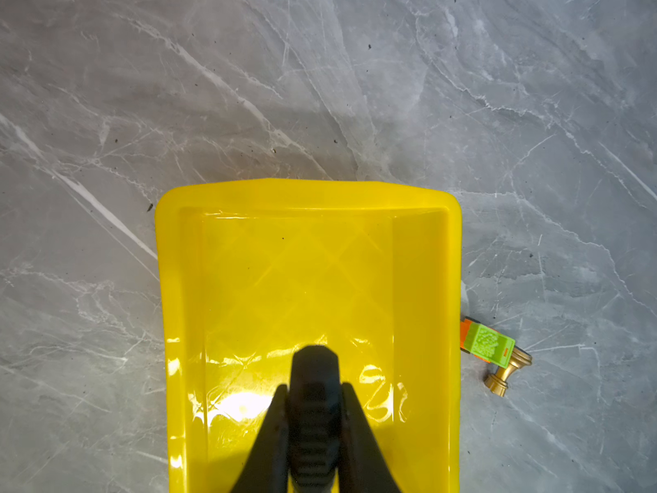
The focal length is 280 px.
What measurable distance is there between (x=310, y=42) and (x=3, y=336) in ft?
0.98

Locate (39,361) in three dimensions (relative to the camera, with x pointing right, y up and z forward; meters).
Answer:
(-0.201, -0.075, 0.185)

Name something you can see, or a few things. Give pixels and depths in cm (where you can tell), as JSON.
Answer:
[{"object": "handle", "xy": [314, 376], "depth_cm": 7.9}, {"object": "bin", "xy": [306, 194]}, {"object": "small brass knob", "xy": [506, 376], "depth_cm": 27.3}]

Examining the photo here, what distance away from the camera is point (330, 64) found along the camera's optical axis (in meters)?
0.23

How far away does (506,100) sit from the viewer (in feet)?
0.92

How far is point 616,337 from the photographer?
33.4 cm

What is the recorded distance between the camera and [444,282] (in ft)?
0.62

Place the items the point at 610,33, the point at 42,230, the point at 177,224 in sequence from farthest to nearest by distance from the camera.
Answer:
the point at 610,33, the point at 42,230, the point at 177,224

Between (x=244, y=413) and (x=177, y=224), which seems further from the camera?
(x=244, y=413)

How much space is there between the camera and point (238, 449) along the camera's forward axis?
0.723ft

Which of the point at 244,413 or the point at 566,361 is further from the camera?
the point at 566,361

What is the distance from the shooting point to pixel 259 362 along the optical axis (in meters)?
0.22

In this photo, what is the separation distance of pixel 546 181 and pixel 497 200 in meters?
0.07

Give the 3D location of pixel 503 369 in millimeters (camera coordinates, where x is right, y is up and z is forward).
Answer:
(169, -111, 274)

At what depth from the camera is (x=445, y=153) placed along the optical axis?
0.862ft

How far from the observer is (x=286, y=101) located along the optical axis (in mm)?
221

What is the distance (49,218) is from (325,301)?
20.5 cm

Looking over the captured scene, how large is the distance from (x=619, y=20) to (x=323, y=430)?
0.49m
